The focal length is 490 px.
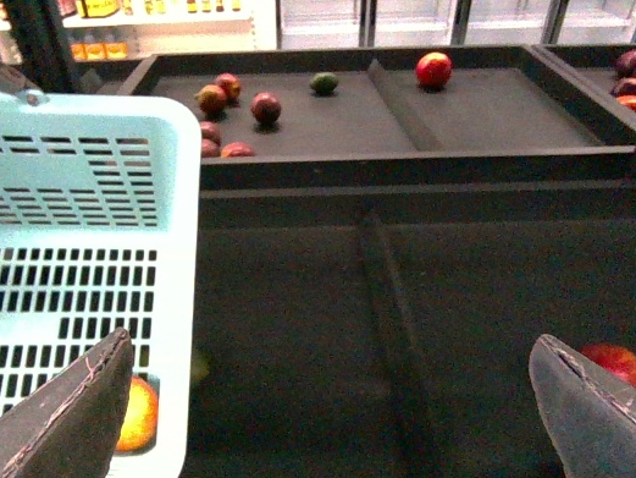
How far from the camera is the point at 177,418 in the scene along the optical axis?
0.287 metres

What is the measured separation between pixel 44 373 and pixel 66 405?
44.2 cm

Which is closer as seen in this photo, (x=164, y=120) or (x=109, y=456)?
(x=109, y=456)

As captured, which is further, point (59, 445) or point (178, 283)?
point (178, 283)

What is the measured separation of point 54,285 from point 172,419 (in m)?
0.277

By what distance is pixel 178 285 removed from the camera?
313 mm

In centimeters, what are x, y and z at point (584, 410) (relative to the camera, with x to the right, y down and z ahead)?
(4.6, 3.0, 8.6)

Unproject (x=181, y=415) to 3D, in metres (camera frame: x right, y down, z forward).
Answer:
(-0.083, 0.106, 0.289)

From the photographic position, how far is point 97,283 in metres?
0.489

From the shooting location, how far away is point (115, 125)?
0.385 metres

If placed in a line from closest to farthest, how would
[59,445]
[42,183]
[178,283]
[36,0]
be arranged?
[59,445], [178,283], [42,183], [36,0]

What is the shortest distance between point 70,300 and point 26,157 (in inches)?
6.03

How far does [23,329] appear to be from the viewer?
1.502 ft

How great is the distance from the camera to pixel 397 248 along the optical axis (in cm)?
85.5

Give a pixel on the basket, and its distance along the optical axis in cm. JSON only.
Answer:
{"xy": [46, 258], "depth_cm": 49.1}

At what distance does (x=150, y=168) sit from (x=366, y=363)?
384 millimetres

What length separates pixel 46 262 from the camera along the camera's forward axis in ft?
1.593

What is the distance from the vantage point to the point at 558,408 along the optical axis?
93 mm

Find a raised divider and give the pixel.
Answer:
(399,345)
